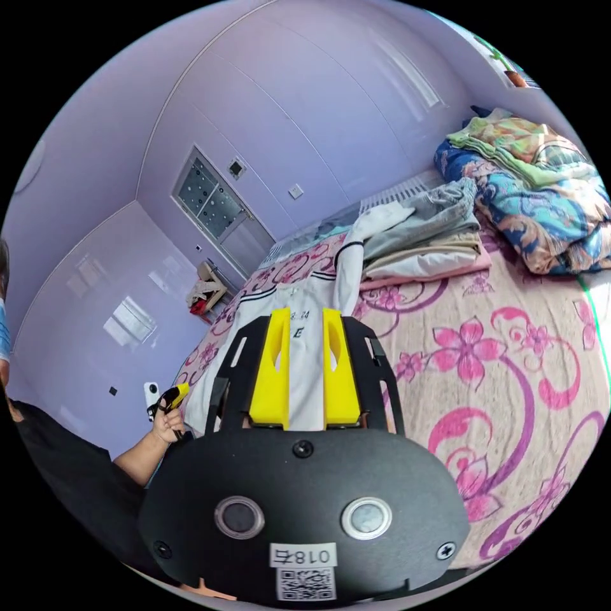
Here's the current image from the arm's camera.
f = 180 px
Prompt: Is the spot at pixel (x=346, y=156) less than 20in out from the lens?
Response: No

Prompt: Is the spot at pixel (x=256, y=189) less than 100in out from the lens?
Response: Yes

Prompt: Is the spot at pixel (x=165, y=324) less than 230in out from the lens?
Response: Yes

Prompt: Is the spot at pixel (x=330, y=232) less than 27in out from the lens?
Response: No

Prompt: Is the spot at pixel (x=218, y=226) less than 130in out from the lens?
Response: Yes

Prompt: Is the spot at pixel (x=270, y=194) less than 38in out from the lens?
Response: No

